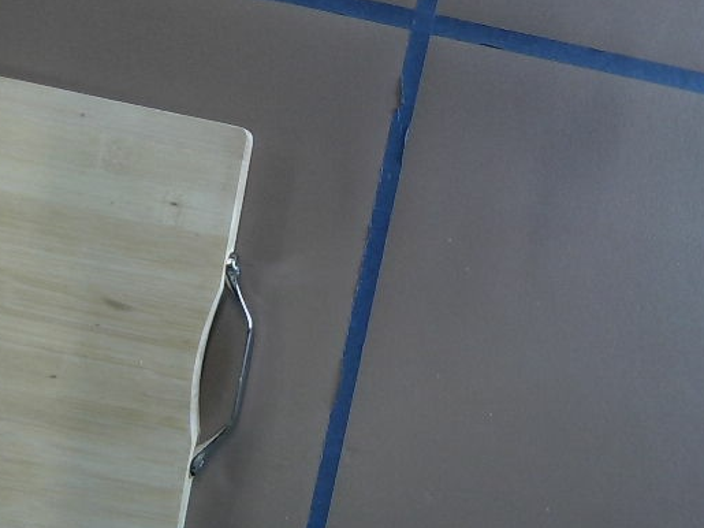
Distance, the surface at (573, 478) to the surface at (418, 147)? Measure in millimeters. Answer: Around 199mm
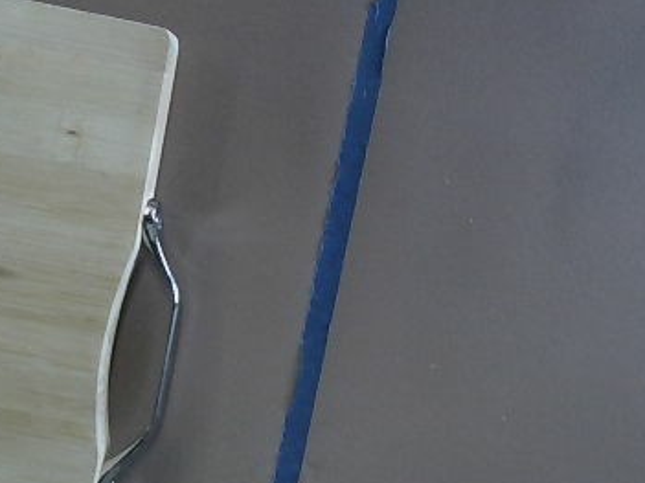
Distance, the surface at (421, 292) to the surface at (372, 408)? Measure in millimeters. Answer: Around 50mm
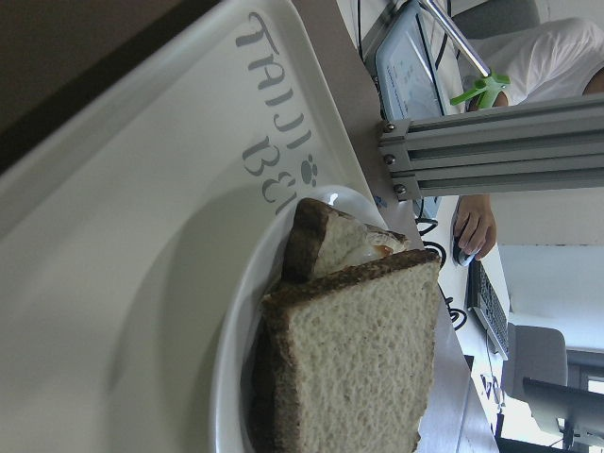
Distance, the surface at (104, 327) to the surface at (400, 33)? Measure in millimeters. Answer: Around 599mm
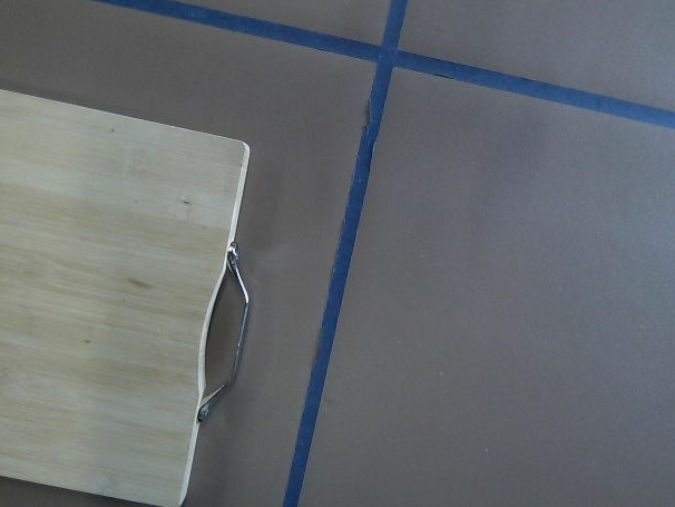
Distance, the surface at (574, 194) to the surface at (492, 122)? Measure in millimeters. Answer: Around 72mm
